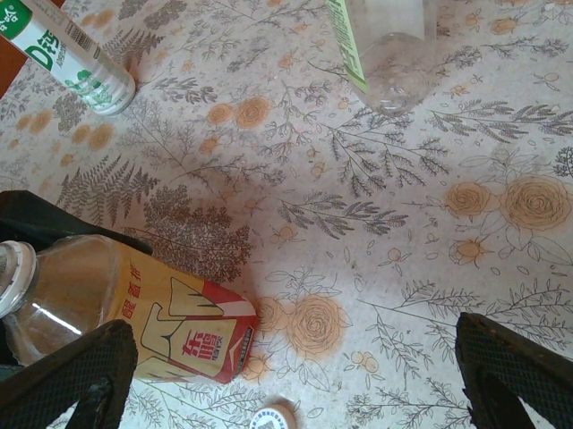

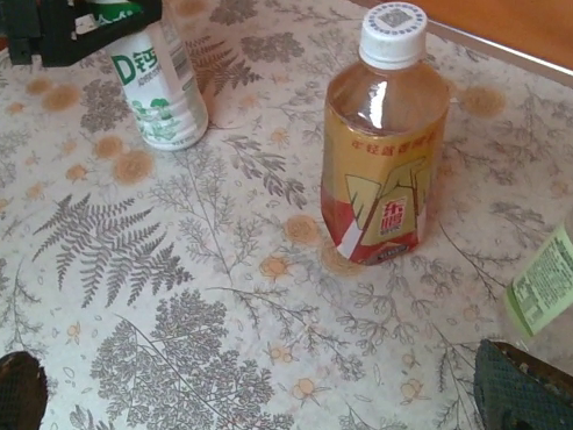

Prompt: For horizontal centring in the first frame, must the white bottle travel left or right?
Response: Right.

